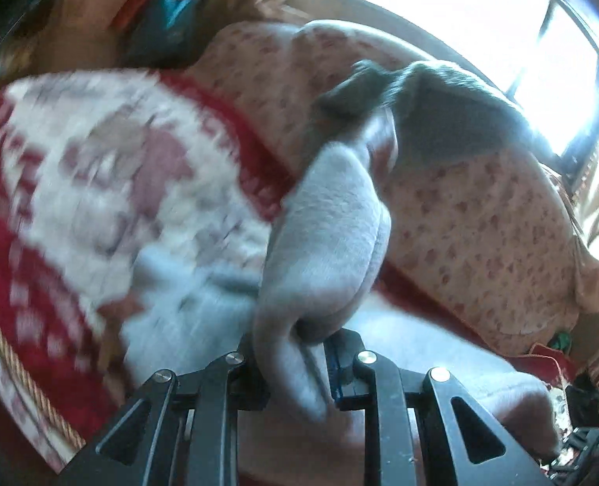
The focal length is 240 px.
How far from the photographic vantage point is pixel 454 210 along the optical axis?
17.98 inches

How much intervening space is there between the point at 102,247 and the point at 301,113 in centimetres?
43.2

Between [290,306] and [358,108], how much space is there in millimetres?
454

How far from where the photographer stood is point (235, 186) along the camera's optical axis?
364mm

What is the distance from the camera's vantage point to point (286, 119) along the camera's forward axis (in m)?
0.45

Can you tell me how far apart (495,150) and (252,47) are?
654 millimetres

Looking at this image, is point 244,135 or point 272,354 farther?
point 244,135

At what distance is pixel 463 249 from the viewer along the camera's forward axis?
1.496 feet

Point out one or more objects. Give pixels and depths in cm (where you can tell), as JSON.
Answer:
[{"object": "bright window", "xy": [517, 33]}, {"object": "light grey pants", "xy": [325, 236], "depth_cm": 8.3}, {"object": "dark grey cloth", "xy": [451, 102], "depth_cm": 39.1}]

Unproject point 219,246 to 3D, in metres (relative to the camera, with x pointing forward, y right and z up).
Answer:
(0.291, -0.101, -0.004)

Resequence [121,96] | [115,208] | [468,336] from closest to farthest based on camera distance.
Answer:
[115,208]
[121,96]
[468,336]

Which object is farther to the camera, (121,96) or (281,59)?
(281,59)

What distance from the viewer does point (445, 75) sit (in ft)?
1.20

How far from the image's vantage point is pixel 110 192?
0.569ft

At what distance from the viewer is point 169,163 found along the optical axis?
9.69 inches

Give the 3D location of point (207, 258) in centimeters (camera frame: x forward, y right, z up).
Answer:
(26.1, -10.5, -1.7)

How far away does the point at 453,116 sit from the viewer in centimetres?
39.7

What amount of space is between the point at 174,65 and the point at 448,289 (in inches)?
38.06
